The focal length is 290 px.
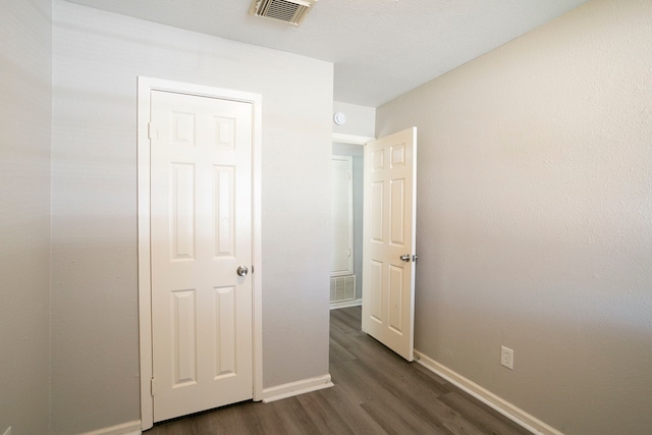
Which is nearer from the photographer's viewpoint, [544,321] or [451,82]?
[544,321]

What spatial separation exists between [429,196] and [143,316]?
91.2 inches

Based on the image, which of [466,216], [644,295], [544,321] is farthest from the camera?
[466,216]

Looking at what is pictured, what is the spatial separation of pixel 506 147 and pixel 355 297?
308cm

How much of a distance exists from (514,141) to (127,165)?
95.0 inches

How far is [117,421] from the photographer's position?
1701mm

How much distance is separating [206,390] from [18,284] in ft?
3.88

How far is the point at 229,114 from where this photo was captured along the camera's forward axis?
193 cm

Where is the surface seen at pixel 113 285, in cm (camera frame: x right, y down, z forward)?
(-123, 40, 169)

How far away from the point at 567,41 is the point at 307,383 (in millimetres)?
2748

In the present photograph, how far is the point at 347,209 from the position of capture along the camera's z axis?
441cm

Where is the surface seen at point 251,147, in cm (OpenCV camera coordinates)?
(-51, -48, 199)

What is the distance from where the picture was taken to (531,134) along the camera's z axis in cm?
182

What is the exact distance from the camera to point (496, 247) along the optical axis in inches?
79.9

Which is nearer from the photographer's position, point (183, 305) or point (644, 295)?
point (644, 295)

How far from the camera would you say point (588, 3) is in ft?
5.08

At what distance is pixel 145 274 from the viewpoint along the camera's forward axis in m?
1.74

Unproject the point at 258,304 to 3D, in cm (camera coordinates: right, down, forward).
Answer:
(-47, 60, 201)

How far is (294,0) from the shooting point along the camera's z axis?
152 cm

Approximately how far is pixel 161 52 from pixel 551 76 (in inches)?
91.9

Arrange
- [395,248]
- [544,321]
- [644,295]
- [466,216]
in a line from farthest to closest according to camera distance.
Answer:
[395,248] → [466,216] → [544,321] → [644,295]

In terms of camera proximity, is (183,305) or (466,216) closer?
(183,305)

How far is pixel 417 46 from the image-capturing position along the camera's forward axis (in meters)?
1.98
